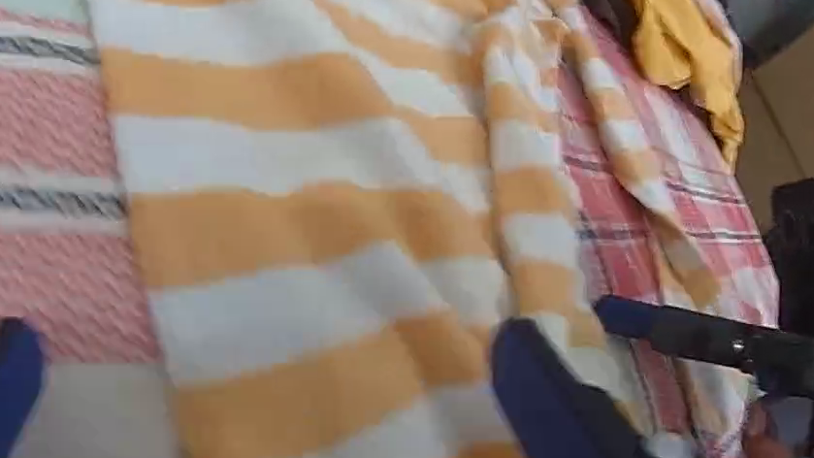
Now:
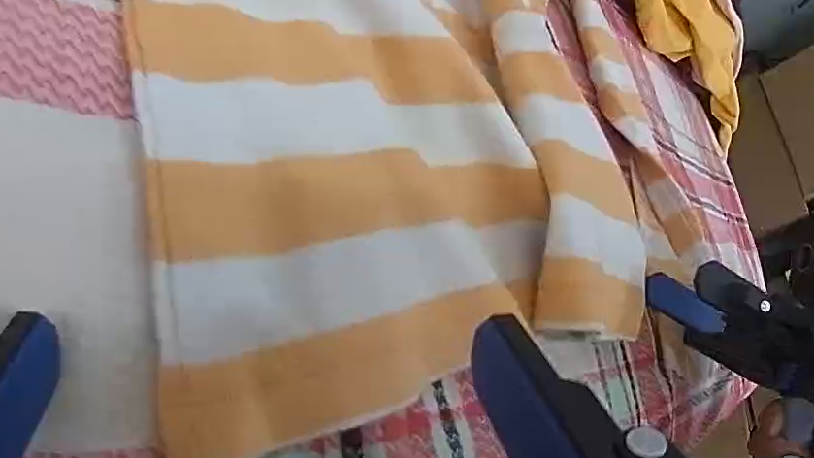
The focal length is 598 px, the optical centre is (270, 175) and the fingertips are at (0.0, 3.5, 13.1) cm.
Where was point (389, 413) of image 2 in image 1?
out of view
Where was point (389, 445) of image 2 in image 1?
out of view
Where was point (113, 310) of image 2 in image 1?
out of view
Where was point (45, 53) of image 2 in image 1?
[82, 304]
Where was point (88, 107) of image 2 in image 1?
[135, 354]
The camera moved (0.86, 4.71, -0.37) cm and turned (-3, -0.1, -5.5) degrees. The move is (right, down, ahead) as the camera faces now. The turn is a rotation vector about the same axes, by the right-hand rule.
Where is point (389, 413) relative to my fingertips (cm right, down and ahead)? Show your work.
Match in image 1: out of view, so can't triangulate
Estimated depth ~ 14.6 cm
Right of the camera ~ 3.1 cm
Down from the camera ~ 6.3 cm
Offset = (right, down, depth) - fingertips = (3.1, 6.3, 14.6) - (0.0, 3.5, 13.1) = (3.1, 2.8, 1.5) cm
Between the fingers? no
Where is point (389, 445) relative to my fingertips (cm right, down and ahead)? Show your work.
Match in image 1: out of view, so can't triangulate
Estimated depth ~ 14.4 cm
Right of the camera ~ 3.2 cm
Down from the camera ~ 7.1 cm
Offset = (right, down, depth) - fingertips = (3.2, 7.1, 14.4) - (0.0, 3.5, 13.1) = (3.2, 3.6, 1.3) cm
Between the fingers? no
